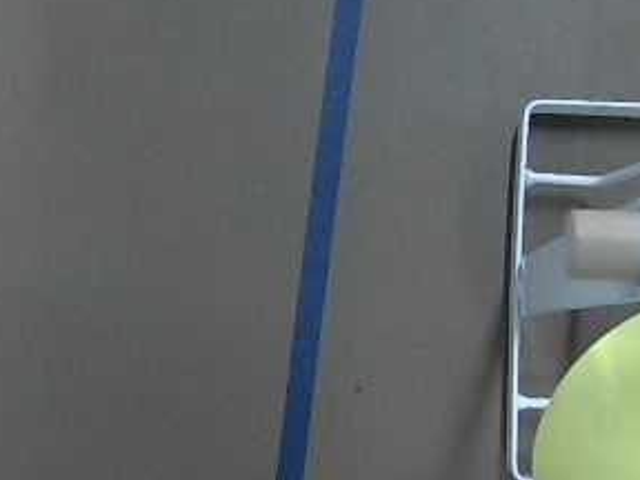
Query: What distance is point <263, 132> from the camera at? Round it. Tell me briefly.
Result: Looking through the camera, point <263, 132> is about 0.38 metres away.
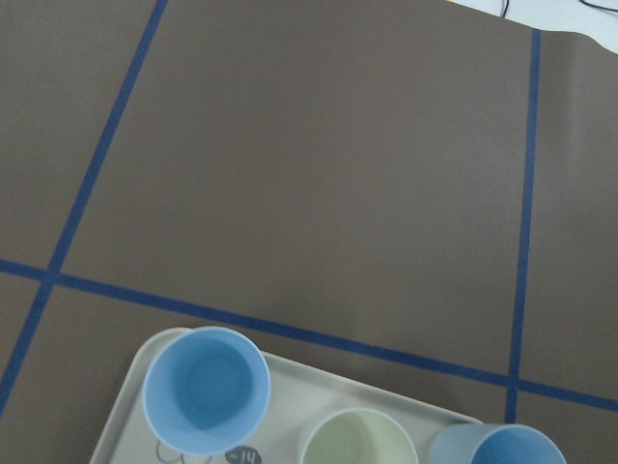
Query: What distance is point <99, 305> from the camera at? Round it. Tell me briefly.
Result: Looking through the camera, point <99, 305> is about 0.36 metres away.
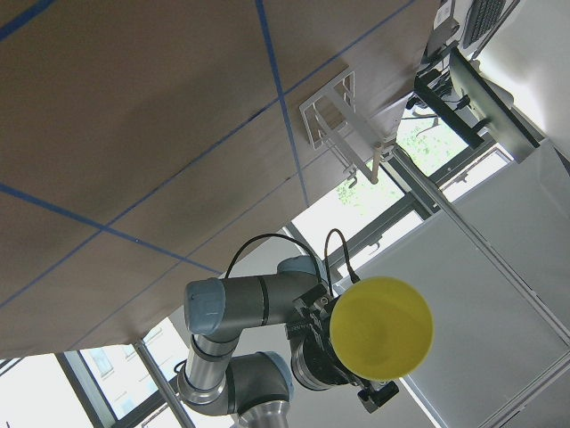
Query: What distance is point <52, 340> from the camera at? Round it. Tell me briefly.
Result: Looking through the camera, point <52, 340> is about 1.00 metres away.
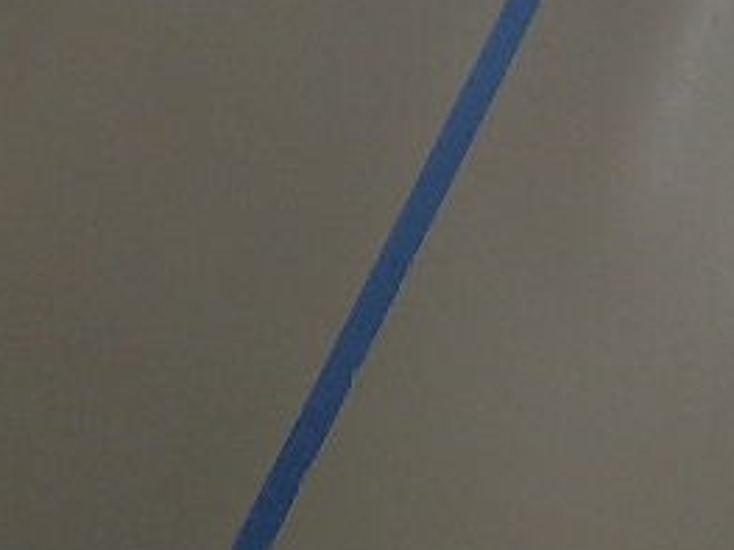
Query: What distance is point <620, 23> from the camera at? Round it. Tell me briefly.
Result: Looking through the camera, point <620, 23> is about 0.43 metres away.
